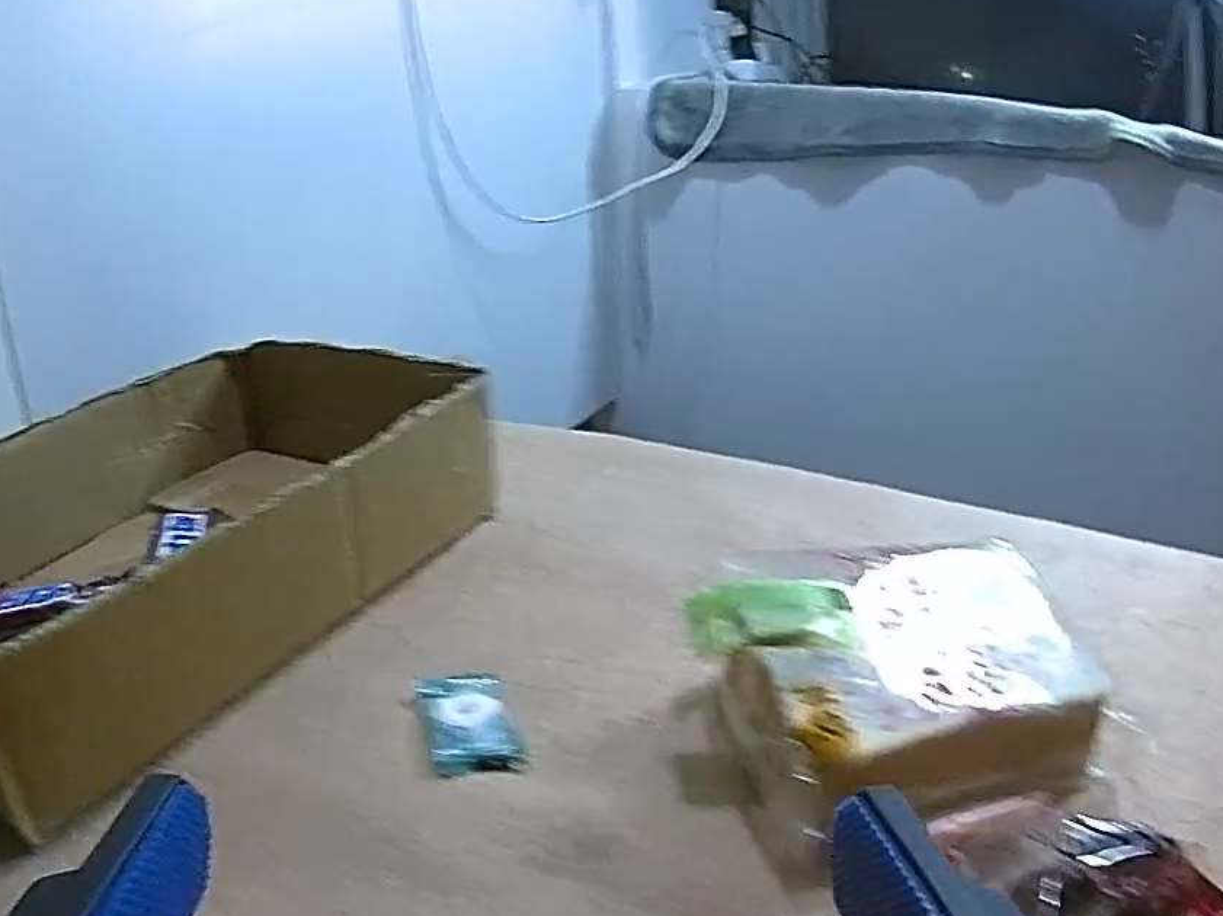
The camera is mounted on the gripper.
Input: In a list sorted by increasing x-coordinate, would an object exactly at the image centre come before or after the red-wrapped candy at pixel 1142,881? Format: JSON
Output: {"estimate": "before"}
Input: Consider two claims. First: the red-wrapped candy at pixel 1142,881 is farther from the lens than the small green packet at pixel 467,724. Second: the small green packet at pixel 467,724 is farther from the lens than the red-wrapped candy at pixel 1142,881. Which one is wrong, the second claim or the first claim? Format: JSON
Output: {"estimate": "the first claim"}
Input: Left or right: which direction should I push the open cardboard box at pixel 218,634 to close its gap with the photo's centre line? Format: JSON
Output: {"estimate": "right"}
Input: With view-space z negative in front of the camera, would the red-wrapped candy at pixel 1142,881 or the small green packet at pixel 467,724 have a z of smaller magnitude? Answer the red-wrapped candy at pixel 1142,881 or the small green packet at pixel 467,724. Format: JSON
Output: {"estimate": "the red-wrapped candy"}
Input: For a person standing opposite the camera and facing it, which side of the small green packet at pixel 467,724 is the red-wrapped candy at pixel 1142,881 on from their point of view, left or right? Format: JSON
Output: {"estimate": "left"}
